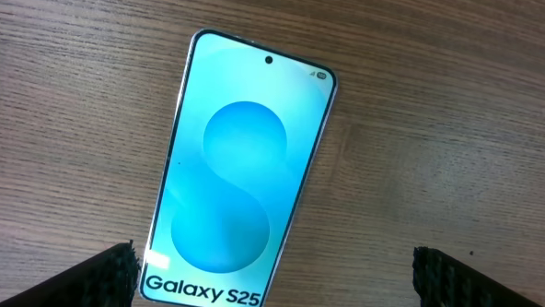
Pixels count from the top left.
(1) The phone at (x=257, y=92): how do the jaws need to move on all three axes to get there?
Solution: Left by 0.011 m, up by 0.037 m, forward by 0.071 m.
